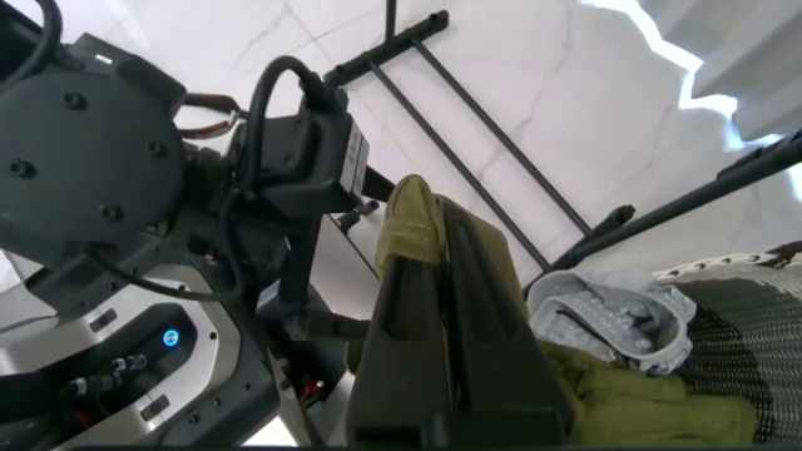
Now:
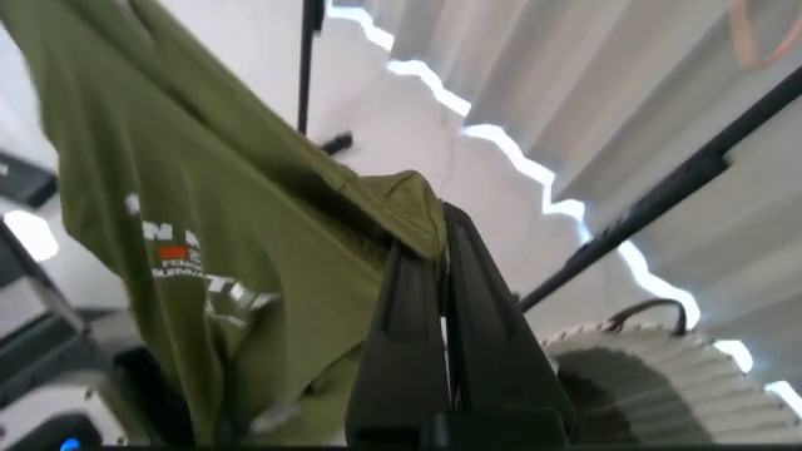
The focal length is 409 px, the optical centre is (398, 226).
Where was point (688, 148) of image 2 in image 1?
out of view
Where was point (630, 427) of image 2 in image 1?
[758, 368]
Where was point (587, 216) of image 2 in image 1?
[740, 114]
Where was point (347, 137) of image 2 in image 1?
[443, 16]
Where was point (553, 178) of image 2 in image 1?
[699, 65]
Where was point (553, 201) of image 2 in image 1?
[694, 95]
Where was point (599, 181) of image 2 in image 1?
[769, 67]
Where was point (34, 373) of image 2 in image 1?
[136, 265]
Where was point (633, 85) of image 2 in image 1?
out of view
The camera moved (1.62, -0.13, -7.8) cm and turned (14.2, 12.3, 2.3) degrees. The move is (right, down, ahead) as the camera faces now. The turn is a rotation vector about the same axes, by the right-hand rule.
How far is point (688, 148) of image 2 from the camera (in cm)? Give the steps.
Match in image 1: out of view, so can't triangulate
Estimated depth ≈ 103.9 cm
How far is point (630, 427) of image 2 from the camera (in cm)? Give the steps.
Match in image 1: (758, 368)
Lens distortion: small
Without the rotation = (758, 368) rotated by (-14.2, -12.3, -2.3) degrees = (661, 448)
Shift in x = 661 - 630 = 31 px
Pixels from centre = 661 - 398 = 263 px
Depth = (focal length * move right - pixels from centre * move ahead) / shift = (409 * 1.62 - 263 * (-7.8)) / 31 = (662.58 - (-2051.4)) / 31 = 2713.98 / 31 = 87.5 cm
